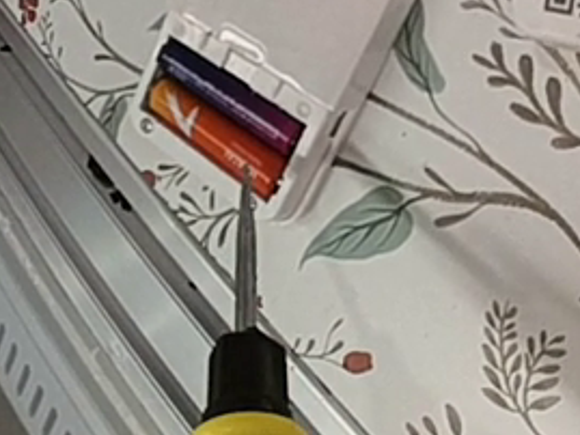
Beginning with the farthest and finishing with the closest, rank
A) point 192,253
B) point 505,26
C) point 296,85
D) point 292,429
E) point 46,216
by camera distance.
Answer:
point 46,216, point 192,253, point 296,85, point 505,26, point 292,429

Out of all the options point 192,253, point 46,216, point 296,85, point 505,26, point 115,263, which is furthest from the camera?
point 46,216

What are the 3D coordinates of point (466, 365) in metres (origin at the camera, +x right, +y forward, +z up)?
(0.039, 0.158, -0.033)

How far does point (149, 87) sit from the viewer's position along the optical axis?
18.7 centimetres

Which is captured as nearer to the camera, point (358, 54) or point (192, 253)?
point (358, 54)

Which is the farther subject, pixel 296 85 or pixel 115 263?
pixel 115 263

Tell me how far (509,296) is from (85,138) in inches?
5.90

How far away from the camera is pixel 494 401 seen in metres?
0.154

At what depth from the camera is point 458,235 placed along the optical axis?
15.7 centimetres

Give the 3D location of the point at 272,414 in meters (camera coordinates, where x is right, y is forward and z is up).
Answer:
(-0.002, 0.106, -0.029)

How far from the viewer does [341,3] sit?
0.160 meters

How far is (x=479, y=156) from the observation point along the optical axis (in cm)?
15.3

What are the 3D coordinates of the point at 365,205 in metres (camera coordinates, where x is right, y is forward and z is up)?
(0.018, 0.172, 0.003)

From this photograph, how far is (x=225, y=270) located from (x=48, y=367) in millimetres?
101

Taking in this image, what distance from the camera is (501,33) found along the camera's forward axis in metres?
0.147

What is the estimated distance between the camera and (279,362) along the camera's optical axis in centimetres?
11.7

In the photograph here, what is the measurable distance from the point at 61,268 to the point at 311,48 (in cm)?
13.4

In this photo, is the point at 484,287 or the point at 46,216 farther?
the point at 46,216

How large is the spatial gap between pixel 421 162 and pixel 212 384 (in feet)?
0.242

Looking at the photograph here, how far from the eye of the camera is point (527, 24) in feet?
0.401

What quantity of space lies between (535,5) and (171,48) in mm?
97

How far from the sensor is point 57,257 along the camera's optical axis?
251 millimetres

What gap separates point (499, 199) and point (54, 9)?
174mm
